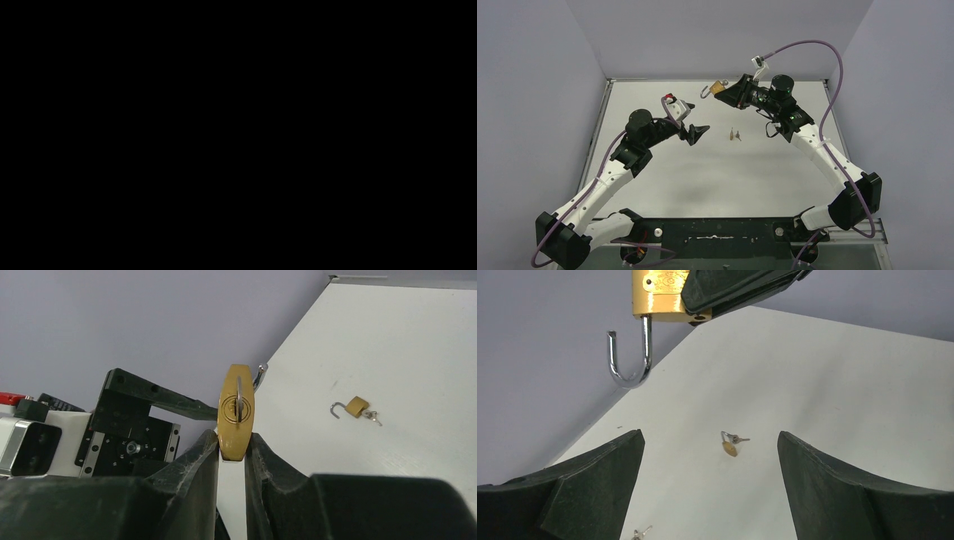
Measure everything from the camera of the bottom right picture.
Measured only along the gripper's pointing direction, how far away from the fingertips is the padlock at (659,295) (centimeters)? About 6.0 centimeters along the axis.
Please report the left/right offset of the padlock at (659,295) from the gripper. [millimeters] Close to 31 millimeters left.
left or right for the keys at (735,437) Right for the keys at (735,437).
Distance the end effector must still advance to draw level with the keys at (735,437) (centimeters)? 19.1 centimeters ahead.
